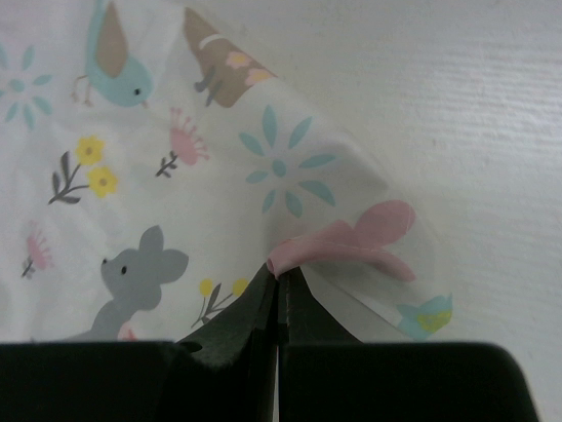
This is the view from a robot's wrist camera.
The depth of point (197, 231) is 7 in.
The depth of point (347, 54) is 6 in.
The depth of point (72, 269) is 7 in.
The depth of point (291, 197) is 6 in.
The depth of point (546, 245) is 5 in.
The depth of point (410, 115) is 6 in.
